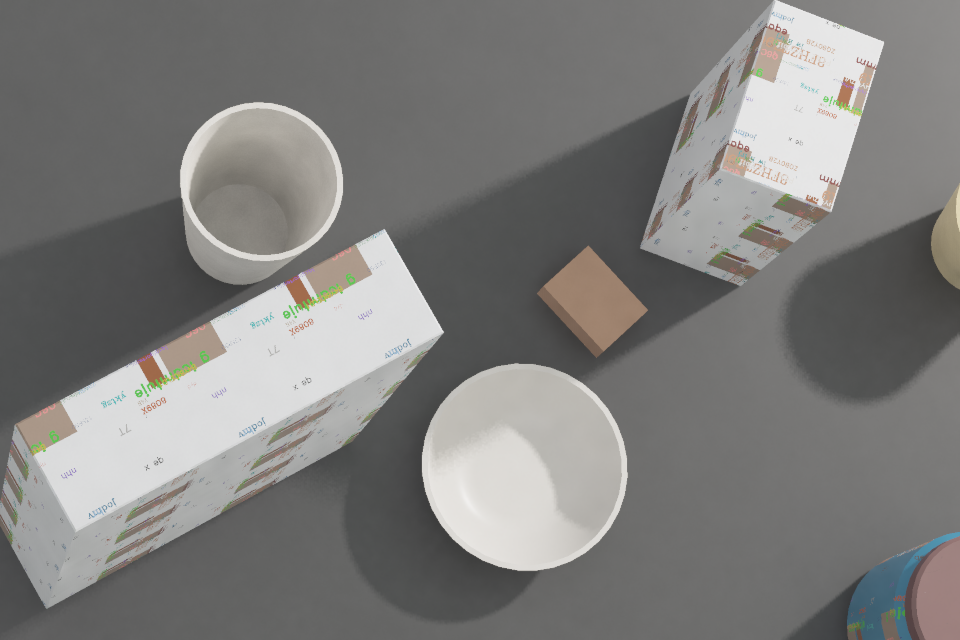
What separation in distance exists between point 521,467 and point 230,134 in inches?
9.46

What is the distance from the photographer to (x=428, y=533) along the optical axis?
1.62 metres

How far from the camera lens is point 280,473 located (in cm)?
156.4

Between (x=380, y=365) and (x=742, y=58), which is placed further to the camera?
(x=742, y=58)

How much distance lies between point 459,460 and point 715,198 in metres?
0.20

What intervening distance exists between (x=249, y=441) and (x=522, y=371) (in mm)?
311

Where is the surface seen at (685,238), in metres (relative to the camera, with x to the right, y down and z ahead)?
(0.110, -0.044, 1.626)

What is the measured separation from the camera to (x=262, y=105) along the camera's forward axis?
5.027 ft

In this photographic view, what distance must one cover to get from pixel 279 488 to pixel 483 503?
10.9 cm

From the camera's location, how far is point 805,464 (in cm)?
166.1

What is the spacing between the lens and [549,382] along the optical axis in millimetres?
1619

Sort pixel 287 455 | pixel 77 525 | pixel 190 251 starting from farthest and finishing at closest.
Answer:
pixel 190 251 > pixel 287 455 > pixel 77 525

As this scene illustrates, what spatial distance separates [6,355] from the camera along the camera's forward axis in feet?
5.23

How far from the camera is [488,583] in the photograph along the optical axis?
1616 mm

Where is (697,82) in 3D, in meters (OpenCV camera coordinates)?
(0.121, -0.132, 1.696)

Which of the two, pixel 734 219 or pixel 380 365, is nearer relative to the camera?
pixel 380 365

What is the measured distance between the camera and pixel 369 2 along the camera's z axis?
167.1 cm

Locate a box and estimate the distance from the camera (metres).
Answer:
(762, 144), 1.510 metres
